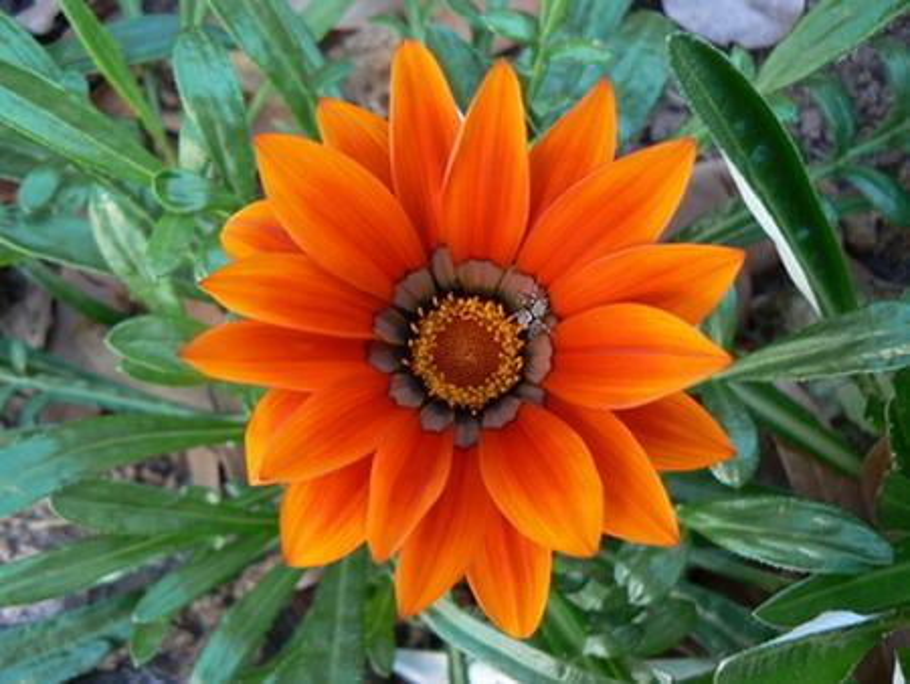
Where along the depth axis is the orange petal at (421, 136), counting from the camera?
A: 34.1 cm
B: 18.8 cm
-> B
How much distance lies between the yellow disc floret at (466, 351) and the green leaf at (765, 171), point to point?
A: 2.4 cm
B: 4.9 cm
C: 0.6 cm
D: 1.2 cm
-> B
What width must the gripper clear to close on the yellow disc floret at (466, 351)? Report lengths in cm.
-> 1.6 cm
